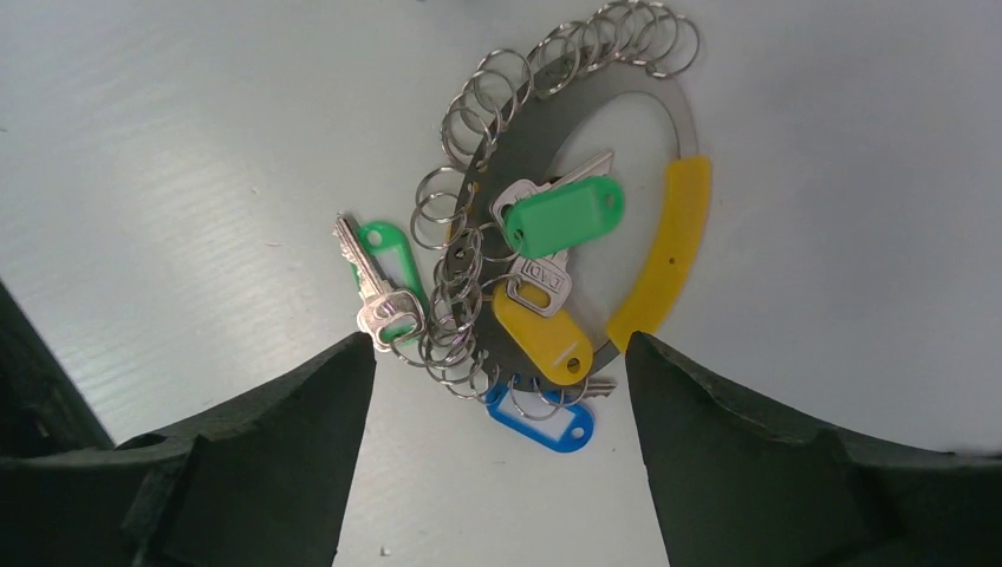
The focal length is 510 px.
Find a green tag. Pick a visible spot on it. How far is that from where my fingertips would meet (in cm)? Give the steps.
Where the fingertips would meet: at (498, 342), depth: about 14.9 cm
Green tag: at (572, 213), depth: about 18.8 cm
Ahead = object depth - fingertip depth = 18.8 - 14.9 = 3.9 cm
Right of the fingertips: about 2.7 cm
Down from the fingertips: about -4.3 cm
Straight-line distance = sqrt(ahead^2 + right^2 + down^2) = sqrt(3.9^2 + 2.7^2 + (-4.3)^2) = 6.4 cm
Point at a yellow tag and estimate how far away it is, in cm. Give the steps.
Pixel: (551, 339)
Edge pixels: (523, 350), (567, 313)
Size in pixels = sqrt((567 - 523)^2 + (350 - 313)^2) = 57 px
Real size: about 2.2 cm
Depth = focal length * real size / size in pixels = 510 * 2.2 / 57 = 19.7 cm
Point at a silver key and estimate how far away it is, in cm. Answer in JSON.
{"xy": [391, 306], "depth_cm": 19.4}
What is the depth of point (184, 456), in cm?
6.5
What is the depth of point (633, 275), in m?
0.20
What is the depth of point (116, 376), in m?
0.19
